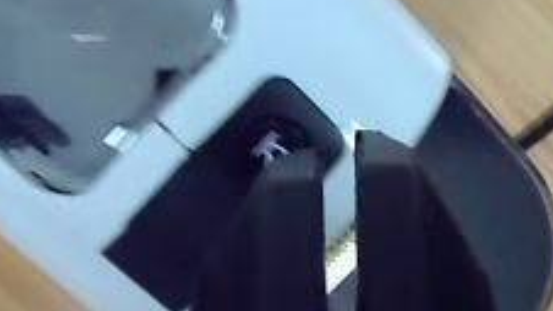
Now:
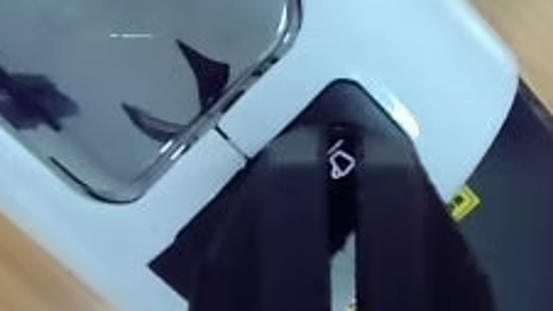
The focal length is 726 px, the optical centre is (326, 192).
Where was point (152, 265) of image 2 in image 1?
[106, 254]
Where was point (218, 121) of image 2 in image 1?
[160, 115]
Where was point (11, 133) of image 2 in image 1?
out of view
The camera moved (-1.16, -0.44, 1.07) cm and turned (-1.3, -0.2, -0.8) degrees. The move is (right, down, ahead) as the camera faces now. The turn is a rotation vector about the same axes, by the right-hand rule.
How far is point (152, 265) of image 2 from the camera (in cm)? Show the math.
Match in image 1: (106, 254)
Lens distortion: small
Corrected for the turn = (106, 254) rotated by (1.3, 0.2, 0.8) degrees = (108, 234)
Disparity in x = 108 − 152 = -44 px
Pixels from centre = 108 − 326 = -218 px
Depth = (focal length × move right − pixels from centre × move ahead) ÷ disparity = (726 × (-1.16) − (-218) × 1.07) ÷ (-44) = (-842.16 − (-233.26)) ÷ (-44) = -608.9 ÷ (-44) = 13.8 cm
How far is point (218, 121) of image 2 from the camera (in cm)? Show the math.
Match in image 1: (160, 115)
Lens distortion: small
Corrected for the turn = (160, 115) rotated by (1.3, 0.2, 0.8) degrees = (163, 96)
Disparity in x = 163 − 218 = -55 px
Pixels from centre = 163 − 326 = -163 px
Depth = (focal length × move right − pixels from centre × move ahead) ÷ disparity = (726 × (-1.16) − (-163) × 1.07) ÷ (-55) = (-842.16 − (-174.41)) ÷ (-55) = -667.75 ÷ (-55) = 12.1 cm
